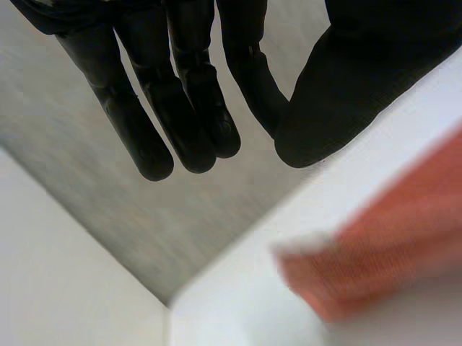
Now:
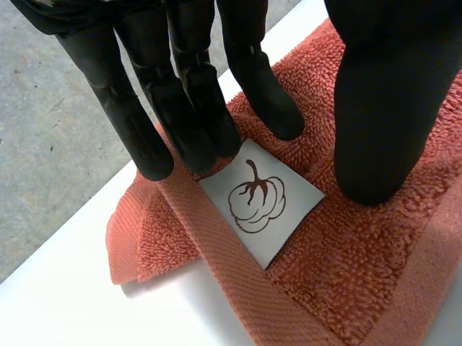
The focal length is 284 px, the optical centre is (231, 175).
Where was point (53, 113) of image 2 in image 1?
[258, 159]
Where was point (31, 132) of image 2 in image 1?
[244, 171]
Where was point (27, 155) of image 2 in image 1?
[240, 185]
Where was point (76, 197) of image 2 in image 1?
[263, 214]
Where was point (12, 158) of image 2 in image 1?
[233, 187]
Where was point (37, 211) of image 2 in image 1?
[241, 221]
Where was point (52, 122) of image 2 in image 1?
[256, 164]
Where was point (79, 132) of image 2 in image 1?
[270, 172]
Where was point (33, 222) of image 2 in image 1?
[238, 227]
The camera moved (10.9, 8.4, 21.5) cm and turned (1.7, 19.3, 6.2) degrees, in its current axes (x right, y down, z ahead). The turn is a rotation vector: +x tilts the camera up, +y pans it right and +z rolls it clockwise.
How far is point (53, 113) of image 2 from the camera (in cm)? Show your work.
Same point in image 1: (258, 159)
Lens distortion: small
Without the rotation = (258, 159) rotated by (-1.7, -19.3, -6.2) degrees = (160, 170)
Shift in x = 160 - 53 = 107 px
Pixels from centre = 160 - 231 = -71 px
Depth = (focal length × move right - pixels from centre × move ahead) / shift = (284 × 10.9 - (-71) × 21.5) / 107 = (3095.6 - (-1526.5)) / 107 = 4622.1 / 107 = 43.2 cm
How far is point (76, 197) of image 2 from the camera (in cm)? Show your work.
Same point in image 1: (263, 214)
Lens distortion: small
Without the rotation = (263, 214) rotated by (-1.7, -19.3, -6.2) degrees = (171, 225)
Shift in x = 171 - 76 = 95 px
Pixels from centre = 171 - 231 = -60 px
Depth = (focal length × move right - pixels from centre × move ahead) / shift = (284 × 10.9 - (-60) × 21.5) / 95 = (3095.6 - (-1290)) / 95 = 4385.6 / 95 = 46.2 cm
